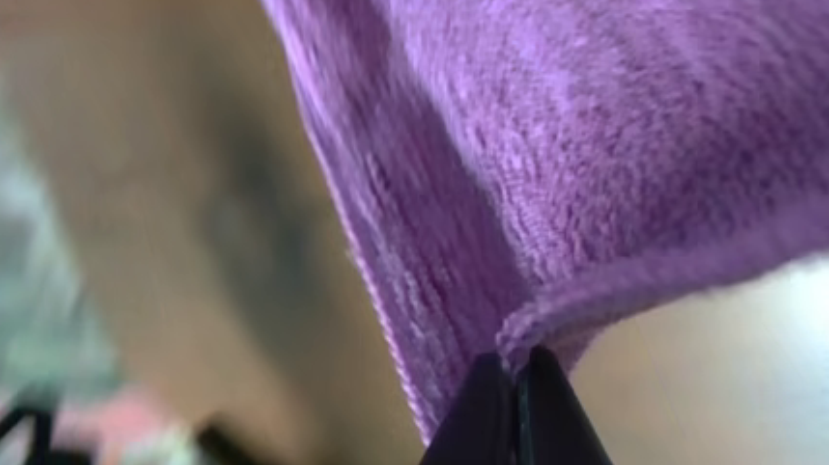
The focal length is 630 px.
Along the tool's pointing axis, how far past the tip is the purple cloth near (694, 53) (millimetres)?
Looking down the gripper's axis, the fingertips are behind the purple cloth near (694, 53) by 24 mm.
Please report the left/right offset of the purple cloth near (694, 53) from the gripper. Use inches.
Measured sideways from the fingers, the position of the purple cloth near (694, 53) is 1.1 in right.
